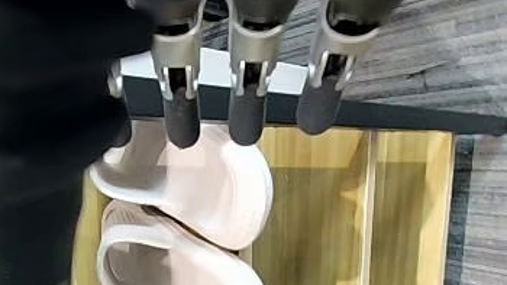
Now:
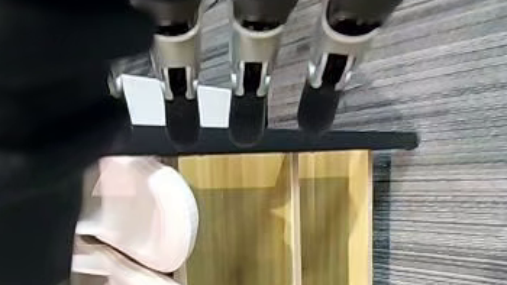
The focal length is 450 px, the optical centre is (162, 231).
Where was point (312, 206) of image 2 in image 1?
[382, 192]
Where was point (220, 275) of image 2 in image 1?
[279, 259]
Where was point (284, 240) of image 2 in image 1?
[354, 226]
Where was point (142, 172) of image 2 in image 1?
[215, 141]
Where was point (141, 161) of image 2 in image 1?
[214, 128]
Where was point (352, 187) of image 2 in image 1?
[430, 174]
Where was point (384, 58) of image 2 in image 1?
[475, 33]
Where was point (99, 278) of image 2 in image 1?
[158, 251]
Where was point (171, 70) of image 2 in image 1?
on the gripper
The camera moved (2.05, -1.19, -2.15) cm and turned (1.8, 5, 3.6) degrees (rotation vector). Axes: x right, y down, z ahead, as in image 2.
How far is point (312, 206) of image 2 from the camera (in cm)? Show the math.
Match in image 1: (382, 192)
Lens distortion: small
With the camera's turn undone = (382, 192) rotated by (-1.8, -5, -3.6) degrees = (332, 195)
Parallax in x = 332 − 312 = 20 px
Pixels from centre = 332 − 162 = 170 px
Depth = (focal length × move right − pixels from centre × move ahead) ÷ parallax = (450 × 2.05 − 170 × (-2.15)) ÷ 20 = (922.5 − (-365.5)) ÷ 20 = 1288 ÷ 20 = 64.4 cm
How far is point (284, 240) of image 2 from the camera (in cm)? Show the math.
Match in image 1: (354, 226)
Lens distortion: small
With the camera's turn undone = (354, 226) rotated by (-1.8, -5, -3.6) degrees = (309, 230)
Parallax in x = 309 − 284 = 25 px
Pixels from centre = 309 − 162 = 147 px
Depth = (focal length × move right − pixels from centre × move ahead) ÷ parallax = (450 × 2.05 − 147 × (-2.15)) ÷ 25 = (922.5 − (-316.05)) ÷ 25 = 1238.55 ÷ 25 = 49.5 cm
